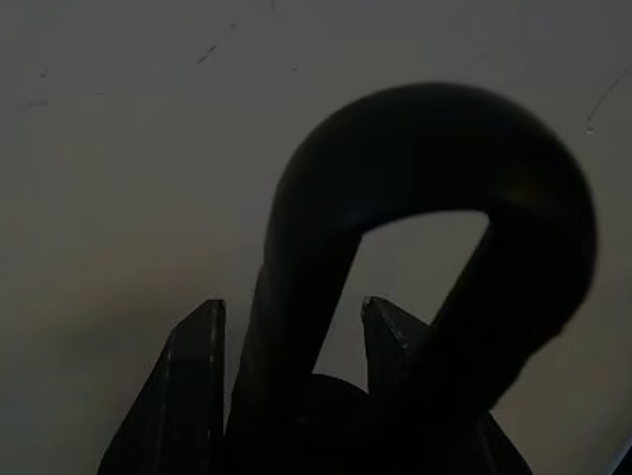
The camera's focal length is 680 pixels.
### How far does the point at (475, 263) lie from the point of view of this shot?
6.4 cm

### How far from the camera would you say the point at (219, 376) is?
7.9 cm

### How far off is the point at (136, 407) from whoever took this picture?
7.6 cm

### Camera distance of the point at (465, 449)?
7.6 cm

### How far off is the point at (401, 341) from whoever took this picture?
8.5 cm

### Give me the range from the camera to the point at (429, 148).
5.7 cm

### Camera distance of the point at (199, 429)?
7.2 cm

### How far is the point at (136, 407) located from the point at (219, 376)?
1.0 cm

